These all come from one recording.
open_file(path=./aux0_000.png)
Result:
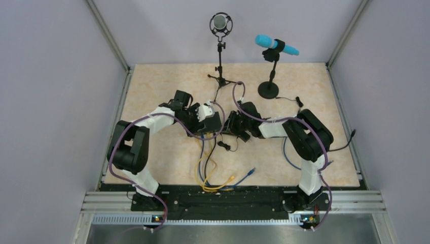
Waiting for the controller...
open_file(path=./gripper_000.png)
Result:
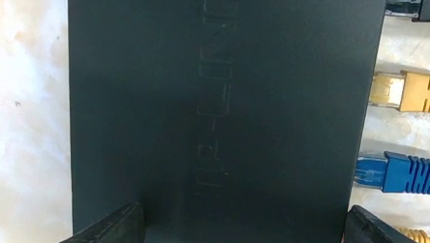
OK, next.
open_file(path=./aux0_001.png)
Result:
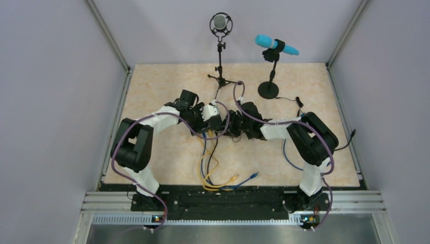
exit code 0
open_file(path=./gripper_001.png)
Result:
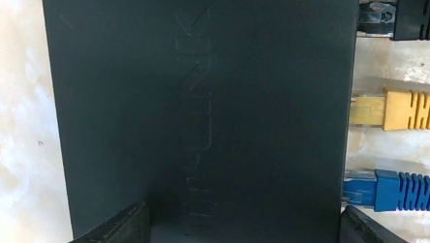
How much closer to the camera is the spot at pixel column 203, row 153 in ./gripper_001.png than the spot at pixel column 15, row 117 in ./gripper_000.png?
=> 41mm
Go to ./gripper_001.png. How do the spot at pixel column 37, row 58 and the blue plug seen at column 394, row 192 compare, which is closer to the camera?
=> the blue plug seen at column 394, row 192
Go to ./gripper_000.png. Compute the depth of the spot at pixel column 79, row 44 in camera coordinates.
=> 143mm
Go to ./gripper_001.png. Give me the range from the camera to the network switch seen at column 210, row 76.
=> 134mm
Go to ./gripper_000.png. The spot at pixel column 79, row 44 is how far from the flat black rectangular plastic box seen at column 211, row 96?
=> 47mm
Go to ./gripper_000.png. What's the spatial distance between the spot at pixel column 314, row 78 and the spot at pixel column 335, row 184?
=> 36mm
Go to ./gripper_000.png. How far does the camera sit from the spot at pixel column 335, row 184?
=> 136mm
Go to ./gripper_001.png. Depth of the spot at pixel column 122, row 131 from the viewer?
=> 145mm
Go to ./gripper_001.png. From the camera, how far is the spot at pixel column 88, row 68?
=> 143mm
